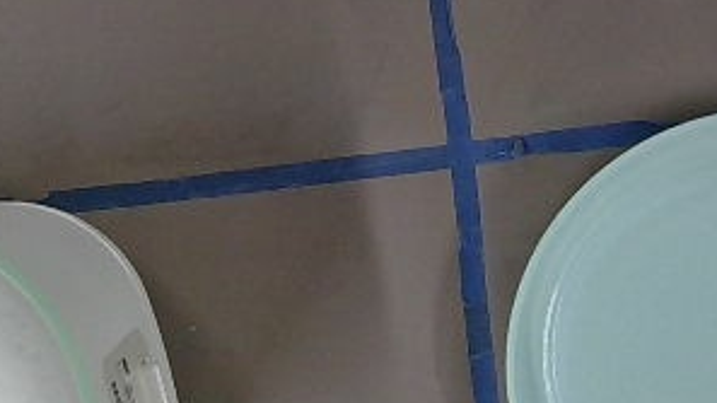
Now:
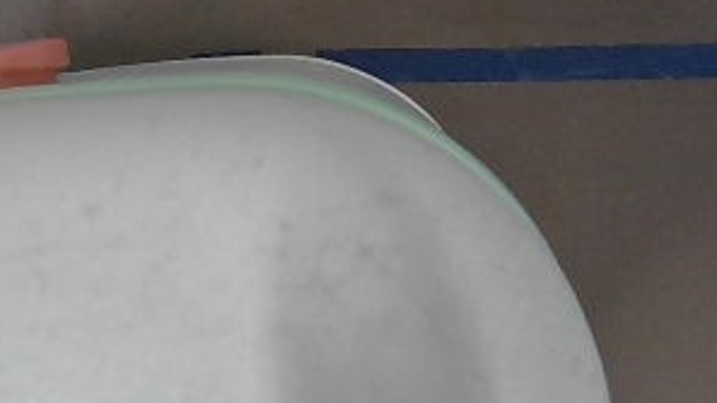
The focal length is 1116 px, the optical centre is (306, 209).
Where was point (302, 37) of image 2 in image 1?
[39, 185]
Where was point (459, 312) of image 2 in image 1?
out of view
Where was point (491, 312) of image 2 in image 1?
out of view
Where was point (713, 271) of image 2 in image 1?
[346, 321]
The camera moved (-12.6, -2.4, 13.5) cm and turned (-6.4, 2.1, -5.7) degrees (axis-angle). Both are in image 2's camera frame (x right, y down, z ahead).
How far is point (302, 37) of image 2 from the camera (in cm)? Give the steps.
Same point in image 1: (39, 185)
Lens distortion: small
Without the rotation = (39, 185) rotated by (6.4, -2.1, 5.7) degrees = (3, 30)
Parallax in x = 3 - 302 = -299 px
Pixels from centre = 3 - 306 = -303 px
Depth = (focal length × move right - pixels from centre × move ahead) / parallax = (1116 × (-12.6) - (-303) × 13.5) / (-299) = (-14061.6 - (-4090.5)) / (-299) = -9971.1 / (-299) = 33.3 cm
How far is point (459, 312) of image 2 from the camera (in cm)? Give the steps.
Same point in image 1: out of view, so can't triangulate
Depth ≈ 16.2 cm
